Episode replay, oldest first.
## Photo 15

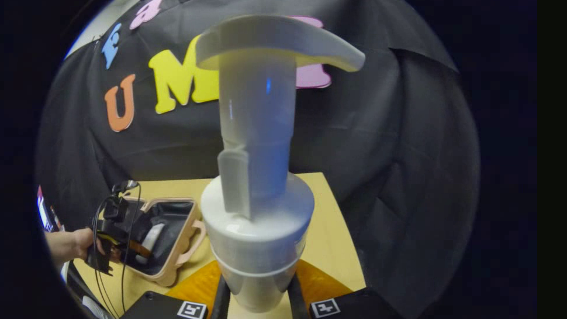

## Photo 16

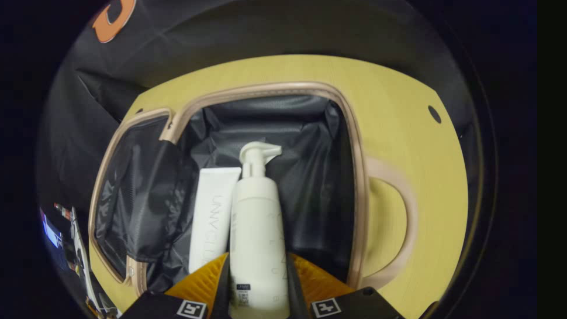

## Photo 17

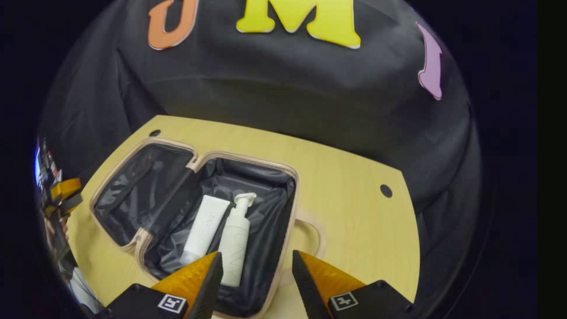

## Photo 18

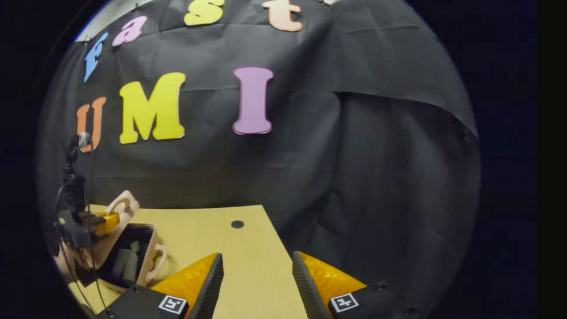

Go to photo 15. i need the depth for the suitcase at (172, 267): Maybe 0.358 m.
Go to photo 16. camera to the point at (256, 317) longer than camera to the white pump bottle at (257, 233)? No.
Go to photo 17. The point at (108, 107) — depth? Somewhere near 0.513 m.
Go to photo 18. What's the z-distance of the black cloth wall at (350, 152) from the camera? Estimated at 0.913 m.
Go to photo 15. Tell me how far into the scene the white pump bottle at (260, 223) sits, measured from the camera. 0.057 m.
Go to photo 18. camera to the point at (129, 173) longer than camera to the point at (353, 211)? No.
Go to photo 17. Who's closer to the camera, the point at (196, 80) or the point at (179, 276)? Pretty sure it's the point at (179, 276).
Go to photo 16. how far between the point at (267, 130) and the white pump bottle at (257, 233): Roughly 0.187 m in a straight line.
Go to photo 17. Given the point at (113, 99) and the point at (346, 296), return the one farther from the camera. The point at (113, 99), by depth.
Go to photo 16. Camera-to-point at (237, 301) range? Looks like 0.080 m.
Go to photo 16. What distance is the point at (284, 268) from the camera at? It's 0.104 m away.
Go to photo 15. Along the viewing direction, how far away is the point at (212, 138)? Its depth is about 0.785 m.
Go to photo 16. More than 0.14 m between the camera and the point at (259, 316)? No.
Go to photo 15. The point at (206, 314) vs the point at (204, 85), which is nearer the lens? The point at (206, 314) is the nearer one.
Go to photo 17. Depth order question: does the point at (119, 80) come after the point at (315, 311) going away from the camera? Yes.
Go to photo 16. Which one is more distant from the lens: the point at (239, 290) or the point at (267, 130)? The farther one is the point at (267, 130).
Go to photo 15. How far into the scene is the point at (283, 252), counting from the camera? I'd say 0.060 m.
